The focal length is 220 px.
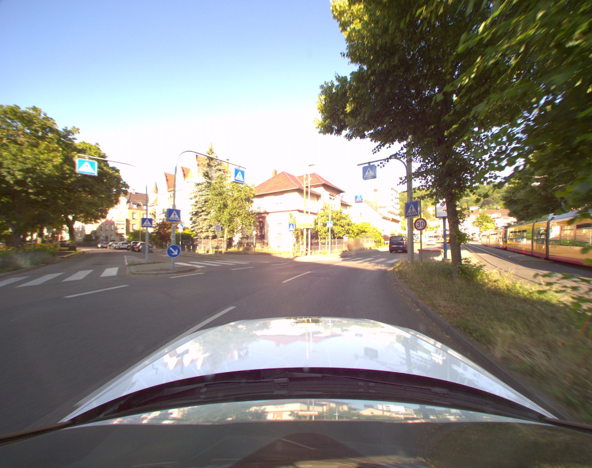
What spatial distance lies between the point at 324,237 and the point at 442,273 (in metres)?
16.6

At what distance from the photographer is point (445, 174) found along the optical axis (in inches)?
279

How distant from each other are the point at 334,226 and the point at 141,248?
88.9 ft

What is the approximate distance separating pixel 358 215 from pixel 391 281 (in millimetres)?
54542

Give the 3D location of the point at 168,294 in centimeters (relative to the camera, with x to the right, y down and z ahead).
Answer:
(-372, 173, 629)

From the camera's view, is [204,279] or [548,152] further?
[204,279]

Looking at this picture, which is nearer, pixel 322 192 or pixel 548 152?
pixel 548 152

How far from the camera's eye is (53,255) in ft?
52.9

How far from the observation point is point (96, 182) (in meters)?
20.4

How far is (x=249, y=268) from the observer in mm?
12463

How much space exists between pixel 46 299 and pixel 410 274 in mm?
11258

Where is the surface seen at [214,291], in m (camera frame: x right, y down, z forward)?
(-2.59, 1.74, 6.69)

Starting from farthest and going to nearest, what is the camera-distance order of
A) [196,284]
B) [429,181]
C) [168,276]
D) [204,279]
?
[168,276] > [204,279] > [196,284] > [429,181]

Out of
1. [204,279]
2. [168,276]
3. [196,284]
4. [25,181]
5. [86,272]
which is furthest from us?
[25,181]

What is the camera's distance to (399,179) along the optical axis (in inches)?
272

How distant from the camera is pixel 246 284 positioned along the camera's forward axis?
758 centimetres

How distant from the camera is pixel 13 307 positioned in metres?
5.38

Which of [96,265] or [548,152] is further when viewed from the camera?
[96,265]

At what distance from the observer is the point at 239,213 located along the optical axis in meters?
22.8

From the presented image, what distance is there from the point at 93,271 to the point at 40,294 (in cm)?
684

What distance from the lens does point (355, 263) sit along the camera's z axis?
14.4 m

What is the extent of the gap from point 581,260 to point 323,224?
79.5 feet

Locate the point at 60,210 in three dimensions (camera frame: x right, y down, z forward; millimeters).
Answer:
(-20687, -1911, 19103)
